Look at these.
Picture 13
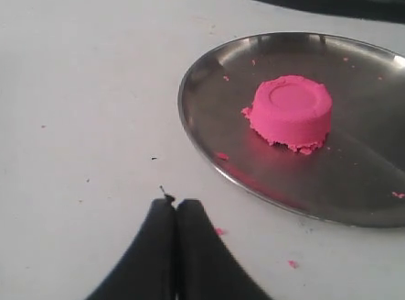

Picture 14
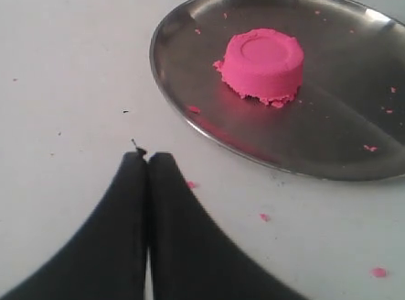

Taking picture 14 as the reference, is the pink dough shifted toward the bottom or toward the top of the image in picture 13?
toward the bottom

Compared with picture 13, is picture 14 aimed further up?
no

